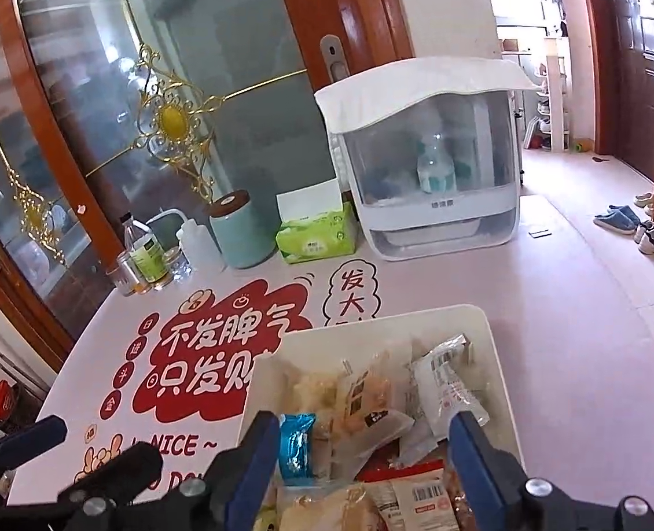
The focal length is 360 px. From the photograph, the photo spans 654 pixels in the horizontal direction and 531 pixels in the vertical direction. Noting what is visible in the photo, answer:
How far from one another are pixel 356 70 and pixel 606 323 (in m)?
0.560

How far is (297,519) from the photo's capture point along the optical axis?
0.780 feet

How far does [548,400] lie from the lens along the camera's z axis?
0.300 metres

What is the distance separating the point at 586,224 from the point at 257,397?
199.5cm

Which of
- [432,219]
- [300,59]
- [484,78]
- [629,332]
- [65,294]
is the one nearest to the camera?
[629,332]

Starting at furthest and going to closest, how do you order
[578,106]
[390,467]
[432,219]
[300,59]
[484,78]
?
1. [578,106]
2. [300,59]
3. [432,219]
4. [484,78]
5. [390,467]

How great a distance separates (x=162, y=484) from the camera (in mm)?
356

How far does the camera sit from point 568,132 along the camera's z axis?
95.97 inches

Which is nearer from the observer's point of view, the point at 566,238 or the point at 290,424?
the point at 290,424

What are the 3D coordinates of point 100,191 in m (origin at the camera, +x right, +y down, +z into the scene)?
(-0.572, -0.211, 0.752)

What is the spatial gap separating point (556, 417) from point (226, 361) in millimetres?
448

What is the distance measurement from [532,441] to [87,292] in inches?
71.60

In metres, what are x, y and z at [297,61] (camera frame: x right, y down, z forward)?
(-0.062, -0.382, 0.577)

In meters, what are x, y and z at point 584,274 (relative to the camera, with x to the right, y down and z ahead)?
(0.374, -0.002, 0.420)

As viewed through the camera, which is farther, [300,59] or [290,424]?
[300,59]

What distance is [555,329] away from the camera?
0.367 m

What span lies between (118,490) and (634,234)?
7.215ft

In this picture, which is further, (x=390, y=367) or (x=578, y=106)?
(x=578, y=106)

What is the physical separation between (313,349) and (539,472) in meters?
0.272

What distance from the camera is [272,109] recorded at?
0.637 m

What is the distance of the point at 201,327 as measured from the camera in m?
0.596

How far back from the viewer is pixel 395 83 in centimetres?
41.7

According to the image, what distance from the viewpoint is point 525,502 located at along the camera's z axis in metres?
0.062
